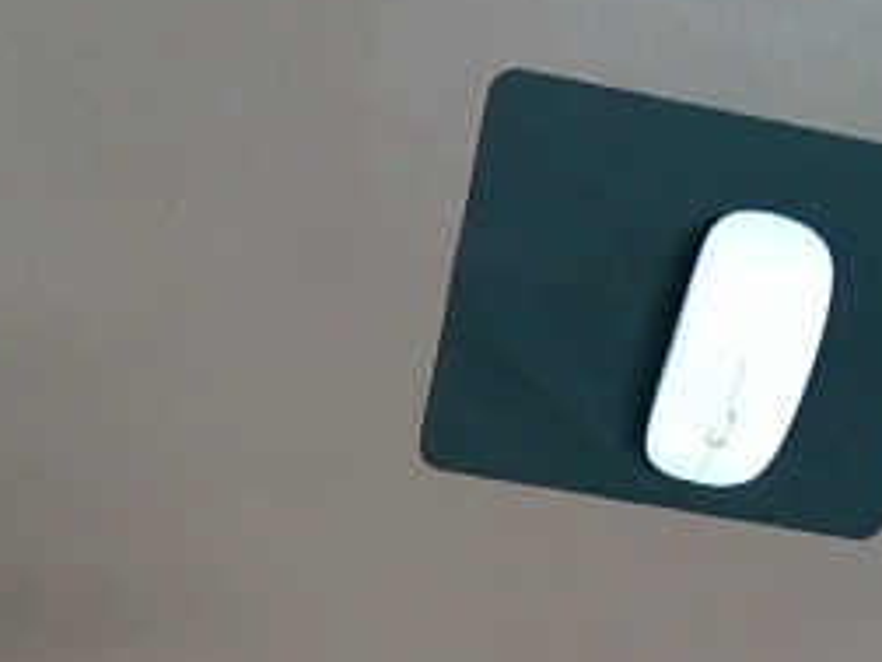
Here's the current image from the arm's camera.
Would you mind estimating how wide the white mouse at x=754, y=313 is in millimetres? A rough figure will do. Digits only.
57
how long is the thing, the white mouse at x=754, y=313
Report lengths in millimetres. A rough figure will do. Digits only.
111
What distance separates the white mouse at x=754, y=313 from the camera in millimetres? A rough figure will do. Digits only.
539
